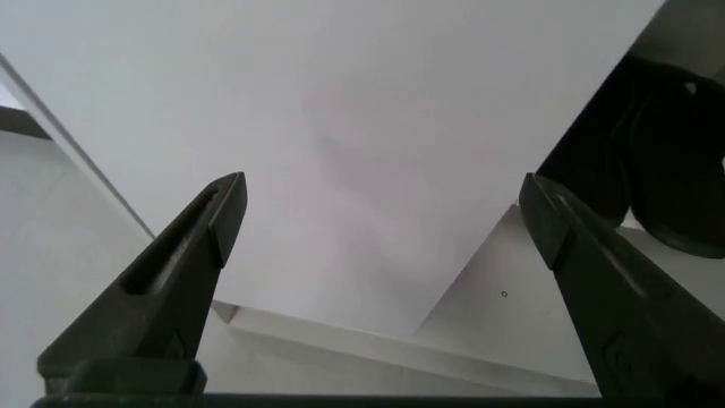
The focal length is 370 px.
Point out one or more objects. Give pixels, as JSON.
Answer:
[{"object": "closed door", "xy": [374, 113]}]

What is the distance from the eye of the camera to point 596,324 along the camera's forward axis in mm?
86

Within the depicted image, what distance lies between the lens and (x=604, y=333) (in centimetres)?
8.3

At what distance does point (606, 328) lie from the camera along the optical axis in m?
0.08
